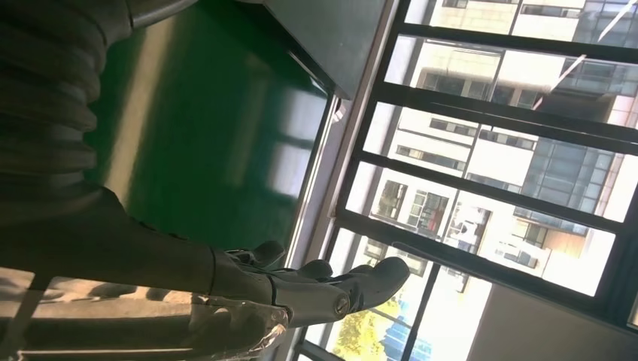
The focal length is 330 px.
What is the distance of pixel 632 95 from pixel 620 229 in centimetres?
91.6

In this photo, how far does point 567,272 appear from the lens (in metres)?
2.194

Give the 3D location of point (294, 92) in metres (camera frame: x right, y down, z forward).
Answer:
(-0.050, -0.199, 0.698)

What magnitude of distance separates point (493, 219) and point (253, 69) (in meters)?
2.402

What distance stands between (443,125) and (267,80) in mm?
2376

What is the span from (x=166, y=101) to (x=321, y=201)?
89.63 inches

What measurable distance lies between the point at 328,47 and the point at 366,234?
227.4cm

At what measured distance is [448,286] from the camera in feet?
8.178

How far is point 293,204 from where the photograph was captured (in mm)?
852

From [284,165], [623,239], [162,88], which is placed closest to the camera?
[162,88]

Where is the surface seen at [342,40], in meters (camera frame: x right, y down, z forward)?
(0.053, -0.305, 0.686)

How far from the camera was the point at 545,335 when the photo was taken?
7.069 feet

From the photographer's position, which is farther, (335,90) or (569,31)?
(569,31)

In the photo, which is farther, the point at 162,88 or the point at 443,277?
the point at 443,277

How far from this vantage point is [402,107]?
2.826m

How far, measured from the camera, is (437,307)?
2.510 meters

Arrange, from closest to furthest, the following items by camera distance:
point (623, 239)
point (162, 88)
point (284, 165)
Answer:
1. point (162, 88)
2. point (284, 165)
3. point (623, 239)

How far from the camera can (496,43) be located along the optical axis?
2.606 metres

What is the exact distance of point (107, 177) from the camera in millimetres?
381

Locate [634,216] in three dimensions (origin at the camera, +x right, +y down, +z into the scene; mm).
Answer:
(2055, 205, 2084)

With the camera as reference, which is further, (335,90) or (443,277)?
(443,277)

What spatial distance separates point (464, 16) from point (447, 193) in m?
1.539

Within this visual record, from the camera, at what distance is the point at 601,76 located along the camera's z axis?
2.281 metres
